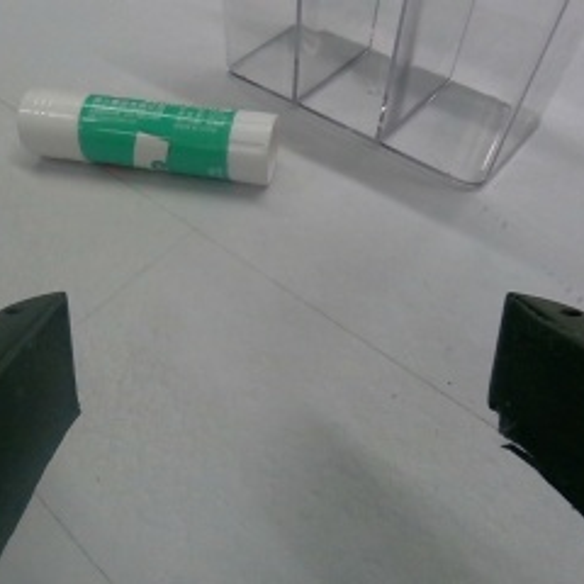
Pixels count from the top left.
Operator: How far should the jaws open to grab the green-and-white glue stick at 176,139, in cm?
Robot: 2.2 cm
